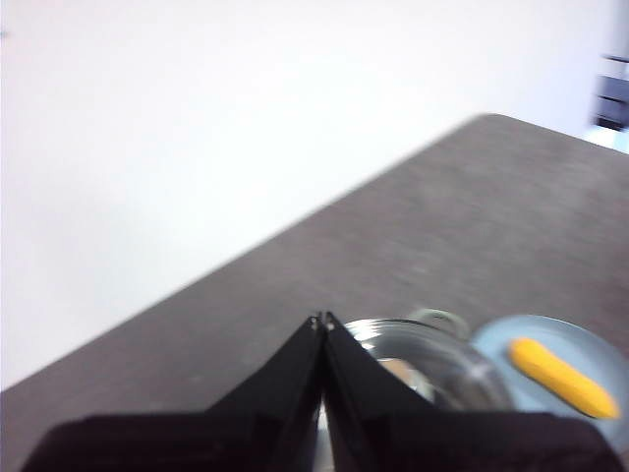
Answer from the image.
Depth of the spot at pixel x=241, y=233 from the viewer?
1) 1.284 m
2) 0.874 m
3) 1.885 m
2
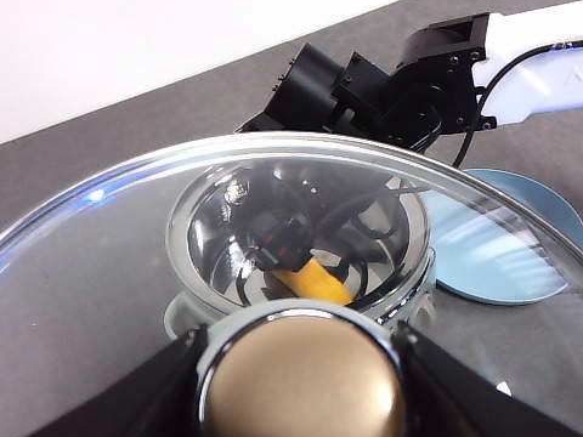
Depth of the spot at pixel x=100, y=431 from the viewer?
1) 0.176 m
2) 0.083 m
2
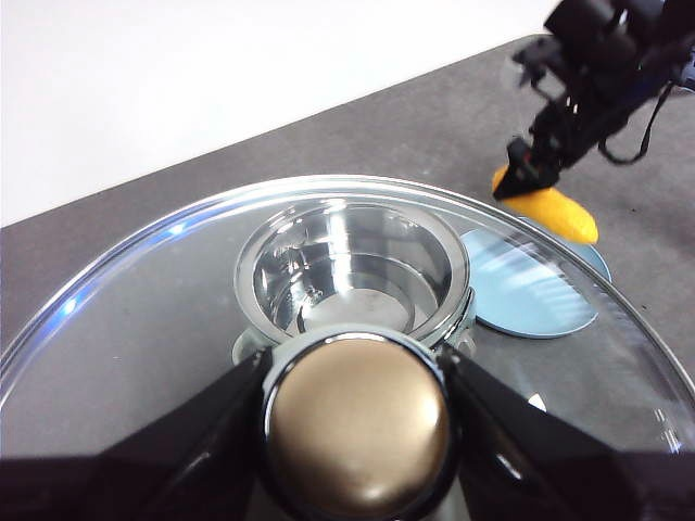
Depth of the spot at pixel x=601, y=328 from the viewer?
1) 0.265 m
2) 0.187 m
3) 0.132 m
2
